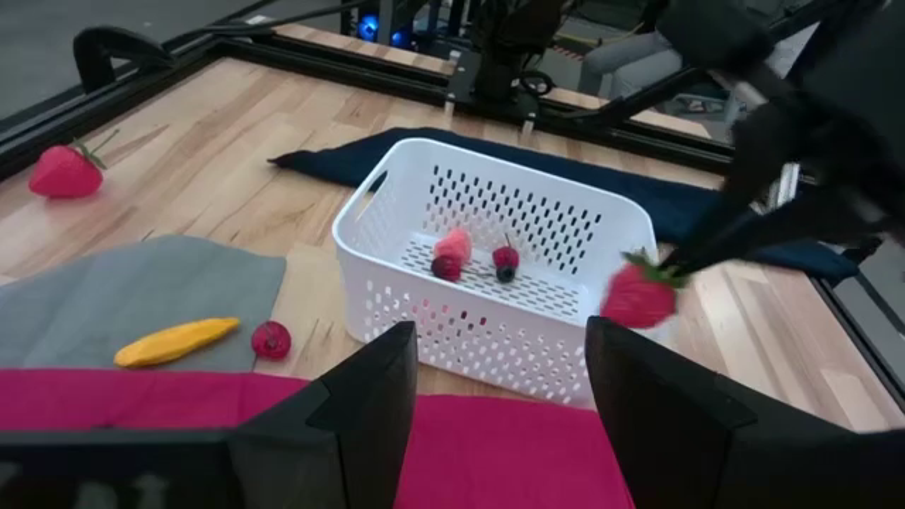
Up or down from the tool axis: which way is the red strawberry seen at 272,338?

Move the gripper down.

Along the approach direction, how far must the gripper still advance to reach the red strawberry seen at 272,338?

15 cm forward.

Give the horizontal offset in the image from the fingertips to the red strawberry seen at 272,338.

It's 12 cm left.

